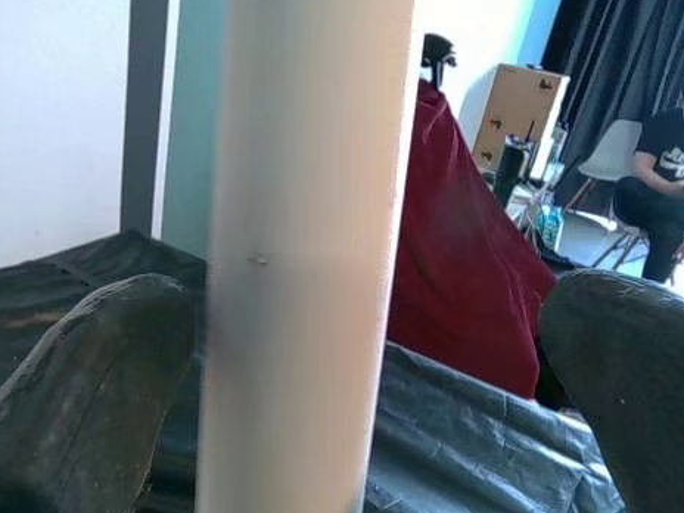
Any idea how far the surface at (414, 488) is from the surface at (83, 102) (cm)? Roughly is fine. 65
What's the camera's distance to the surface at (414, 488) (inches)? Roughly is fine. 21
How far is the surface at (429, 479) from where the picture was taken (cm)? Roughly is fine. 54
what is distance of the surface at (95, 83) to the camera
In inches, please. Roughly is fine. 32
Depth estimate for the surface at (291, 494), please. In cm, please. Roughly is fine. 10
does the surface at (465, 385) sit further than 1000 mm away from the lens no
